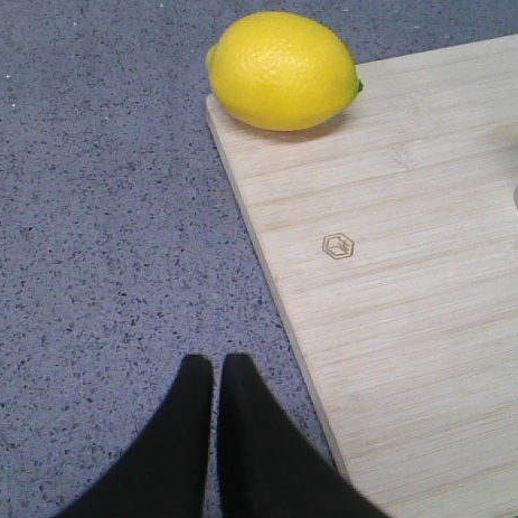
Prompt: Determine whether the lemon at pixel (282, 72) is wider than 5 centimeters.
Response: Yes.

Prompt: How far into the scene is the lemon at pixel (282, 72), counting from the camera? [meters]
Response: 0.299 meters.

